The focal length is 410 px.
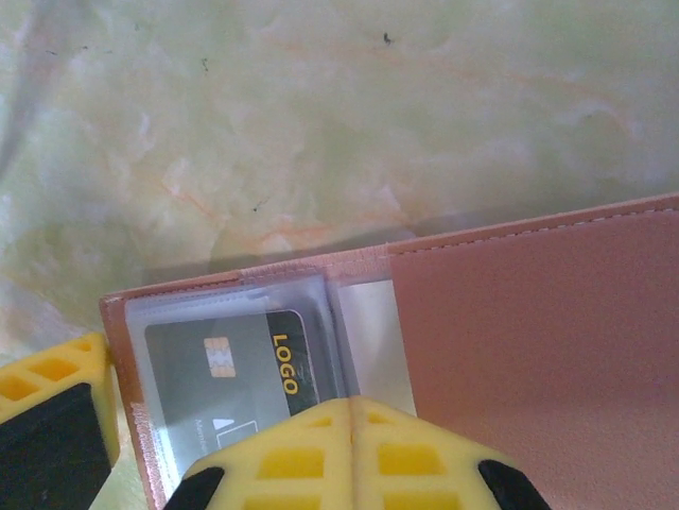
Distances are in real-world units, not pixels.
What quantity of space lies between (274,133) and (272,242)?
0.03 m

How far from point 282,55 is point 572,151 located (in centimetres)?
7.2

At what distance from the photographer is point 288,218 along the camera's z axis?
109mm

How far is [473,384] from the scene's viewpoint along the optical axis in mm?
90

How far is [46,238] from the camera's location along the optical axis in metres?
0.15

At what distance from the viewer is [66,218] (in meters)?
0.15

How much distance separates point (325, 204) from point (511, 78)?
5.0 centimetres

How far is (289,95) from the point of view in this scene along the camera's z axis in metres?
0.10

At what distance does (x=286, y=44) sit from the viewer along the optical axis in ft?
0.34

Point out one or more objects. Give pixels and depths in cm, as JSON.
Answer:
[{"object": "green marbled tabletop", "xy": [318, 106], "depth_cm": 10.2}, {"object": "tan-brown leather folding card holder", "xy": [530, 351], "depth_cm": 8.5}]

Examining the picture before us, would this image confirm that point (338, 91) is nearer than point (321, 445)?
No

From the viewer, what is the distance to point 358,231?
0.10m

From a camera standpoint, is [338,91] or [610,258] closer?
[610,258]

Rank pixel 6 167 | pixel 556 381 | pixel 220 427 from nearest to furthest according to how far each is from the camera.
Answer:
pixel 556 381 < pixel 220 427 < pixel 6 167

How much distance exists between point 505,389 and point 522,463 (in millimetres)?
17

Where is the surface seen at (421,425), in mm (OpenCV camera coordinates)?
(15, 31, 76)

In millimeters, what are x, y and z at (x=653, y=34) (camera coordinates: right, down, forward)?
(56, -40, 74)

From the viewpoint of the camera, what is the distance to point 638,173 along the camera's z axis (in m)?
0.08
